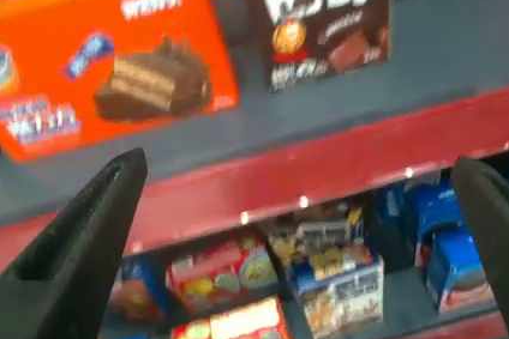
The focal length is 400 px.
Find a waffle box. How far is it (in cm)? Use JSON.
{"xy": [319, 7], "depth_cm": 24.6}
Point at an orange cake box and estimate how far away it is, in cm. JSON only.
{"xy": [77, 59], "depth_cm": 23.8}
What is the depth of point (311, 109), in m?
0.266
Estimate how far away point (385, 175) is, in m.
0.257
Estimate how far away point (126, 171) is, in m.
0.111
